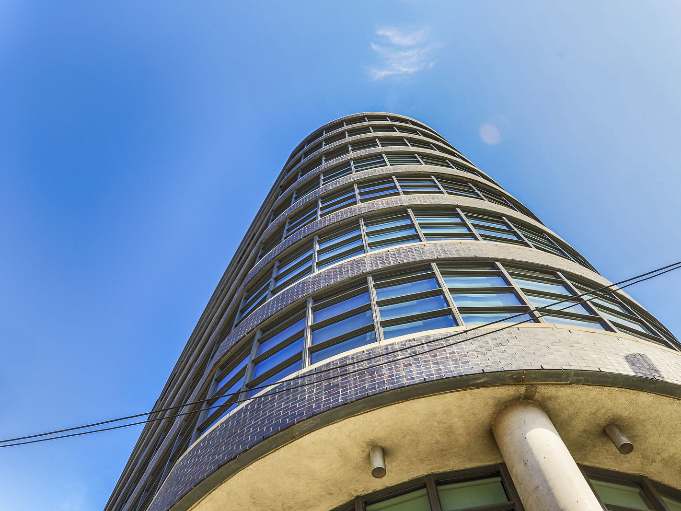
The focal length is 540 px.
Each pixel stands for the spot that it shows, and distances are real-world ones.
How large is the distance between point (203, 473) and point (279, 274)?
729cm

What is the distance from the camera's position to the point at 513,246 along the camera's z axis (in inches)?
460

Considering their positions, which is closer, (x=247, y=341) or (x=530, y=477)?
(x=530, y=477)

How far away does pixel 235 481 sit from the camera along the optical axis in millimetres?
7554

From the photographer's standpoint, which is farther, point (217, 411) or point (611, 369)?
point (217, 411)

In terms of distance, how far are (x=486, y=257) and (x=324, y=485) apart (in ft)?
18.1

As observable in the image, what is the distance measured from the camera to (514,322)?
8674 mm

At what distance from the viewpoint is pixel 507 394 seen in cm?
712

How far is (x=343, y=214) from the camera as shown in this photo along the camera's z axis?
1468cm

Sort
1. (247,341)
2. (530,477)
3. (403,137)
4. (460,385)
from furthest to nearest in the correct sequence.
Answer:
(403,137) → (247,341) → (460,385) → (530,477)

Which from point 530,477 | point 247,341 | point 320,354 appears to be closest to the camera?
point 530,477

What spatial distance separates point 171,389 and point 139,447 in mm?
3049

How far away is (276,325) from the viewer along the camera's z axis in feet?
36.7

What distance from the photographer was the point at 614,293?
11.1m

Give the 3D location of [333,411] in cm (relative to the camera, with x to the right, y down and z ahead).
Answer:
(-9, 209, 721)

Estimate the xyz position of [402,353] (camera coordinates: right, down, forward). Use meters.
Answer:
(0.91, 1.42, 7.81)

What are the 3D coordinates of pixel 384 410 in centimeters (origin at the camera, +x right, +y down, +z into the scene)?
(59, 208, 719)

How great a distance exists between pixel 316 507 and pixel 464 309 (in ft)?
12.8

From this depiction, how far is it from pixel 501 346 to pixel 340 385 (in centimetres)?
236

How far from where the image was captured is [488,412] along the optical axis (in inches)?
284

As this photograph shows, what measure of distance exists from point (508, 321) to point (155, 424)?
51.0 feet

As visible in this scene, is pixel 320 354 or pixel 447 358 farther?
pixel 320 354

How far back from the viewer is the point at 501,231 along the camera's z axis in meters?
13.8
